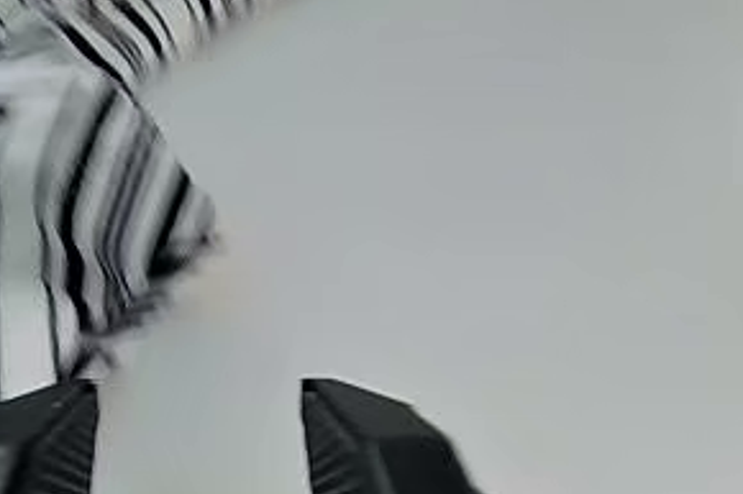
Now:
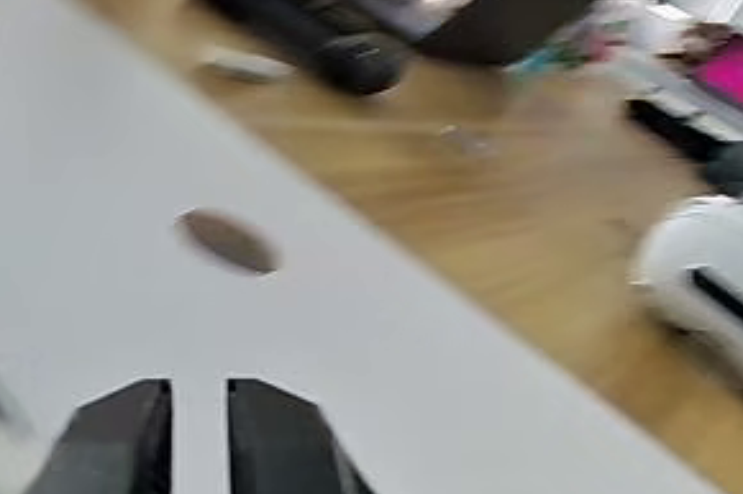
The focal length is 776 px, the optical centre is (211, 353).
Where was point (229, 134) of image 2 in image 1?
out of view
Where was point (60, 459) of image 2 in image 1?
on the gripper
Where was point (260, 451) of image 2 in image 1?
on the gripper
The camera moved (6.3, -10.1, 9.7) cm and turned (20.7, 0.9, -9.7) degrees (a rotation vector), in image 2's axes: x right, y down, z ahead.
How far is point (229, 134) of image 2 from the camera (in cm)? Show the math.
In image 1: out of view, so can't triangulate
Depth: about 51.2 cm
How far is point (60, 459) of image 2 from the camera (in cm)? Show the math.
In image 1: it moves with the camera, so can't triangulate
Depth: about 7.9 cm
